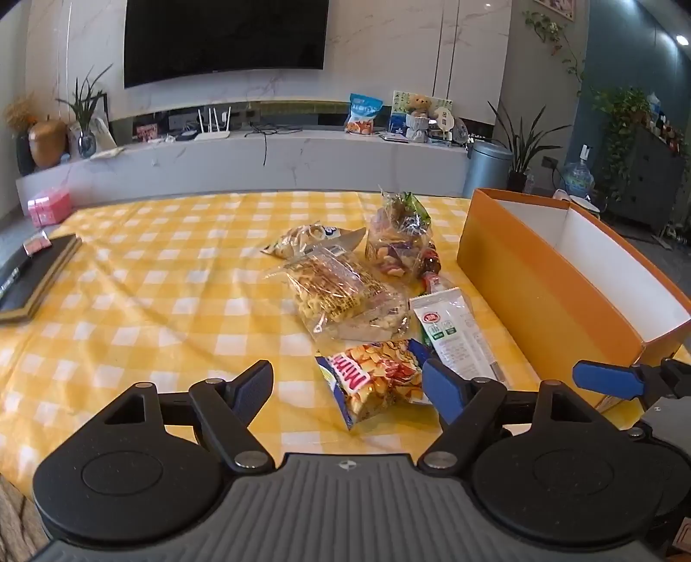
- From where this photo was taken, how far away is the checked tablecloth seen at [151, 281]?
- 0.35 metres from the camera.
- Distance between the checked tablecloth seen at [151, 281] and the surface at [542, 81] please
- Looks like 2.48 metres.
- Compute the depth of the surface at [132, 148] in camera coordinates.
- 1.45 metres or so.
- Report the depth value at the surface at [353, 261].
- I'd say 0.33 metres.
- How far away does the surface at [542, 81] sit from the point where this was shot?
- Approximately 1.59 metres.
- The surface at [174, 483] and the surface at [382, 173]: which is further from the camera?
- Looks like the surface at [382, 173].
